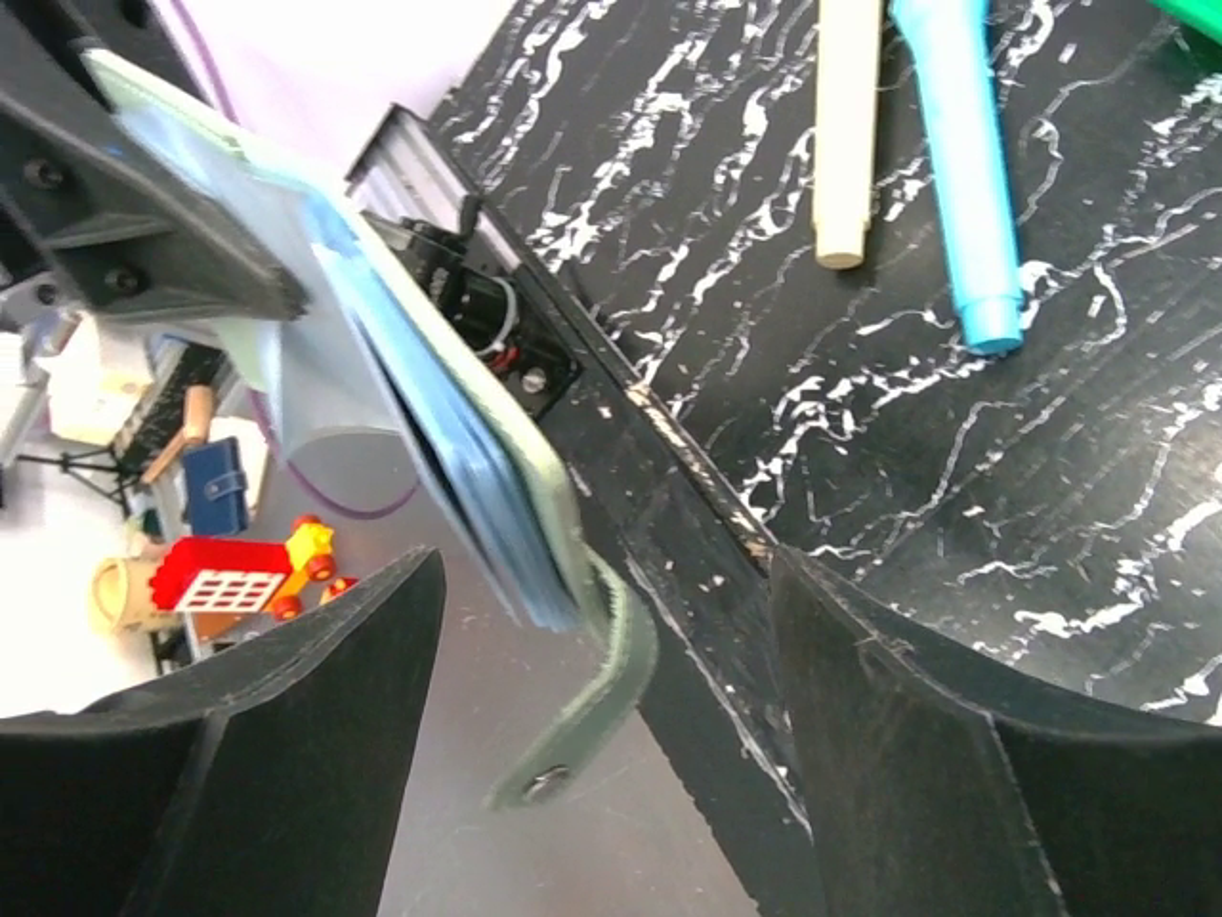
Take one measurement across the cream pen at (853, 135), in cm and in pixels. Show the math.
Real size ≈ 3.3 cm
Opposite edges: (816, 134), (875, 136)
Size in the image = sqrt((875 - 816)^2 + (136 - 134)^2) = 59 px
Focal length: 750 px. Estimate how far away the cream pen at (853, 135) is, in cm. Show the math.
Distance = focal length * real size / size in the image = 750 * 3.3 / 59 = 41.9 cm
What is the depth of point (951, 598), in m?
0.38
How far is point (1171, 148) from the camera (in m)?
0.35
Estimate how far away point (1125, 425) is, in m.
0.34
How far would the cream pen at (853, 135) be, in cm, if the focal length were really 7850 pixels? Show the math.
Distance = focal length * real size / size in the image = 7850 * 3.3 / 59 = 439.1 cm
